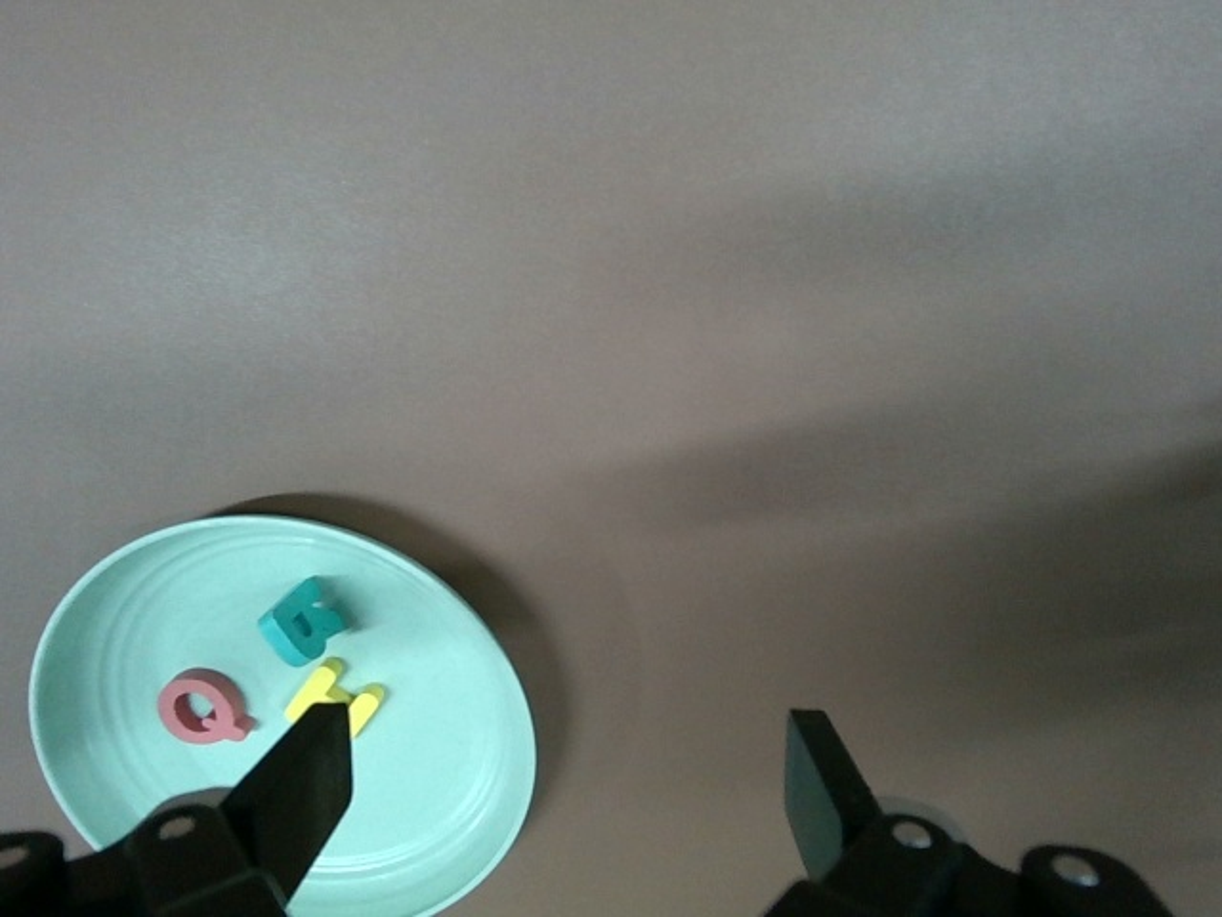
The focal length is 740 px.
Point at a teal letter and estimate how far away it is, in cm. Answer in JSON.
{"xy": [302, 616], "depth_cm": 28.0}
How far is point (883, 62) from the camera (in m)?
0.246
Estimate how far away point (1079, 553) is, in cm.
29.7
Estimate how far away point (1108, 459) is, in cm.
28.6
